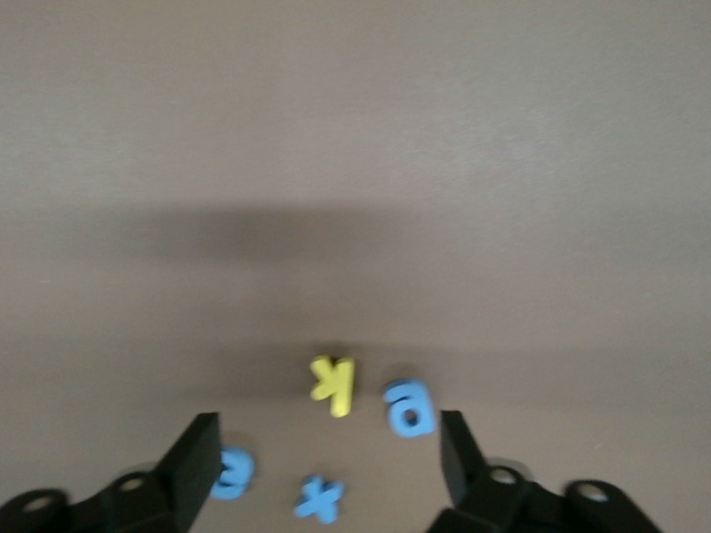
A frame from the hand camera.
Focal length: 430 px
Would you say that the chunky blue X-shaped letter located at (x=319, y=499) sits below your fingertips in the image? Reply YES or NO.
YES

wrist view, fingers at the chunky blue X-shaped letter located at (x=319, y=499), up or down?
down

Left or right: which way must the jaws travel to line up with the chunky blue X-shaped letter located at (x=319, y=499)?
left

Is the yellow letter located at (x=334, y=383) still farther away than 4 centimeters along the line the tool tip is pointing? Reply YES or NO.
YES

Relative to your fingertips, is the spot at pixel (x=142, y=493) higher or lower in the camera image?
lower

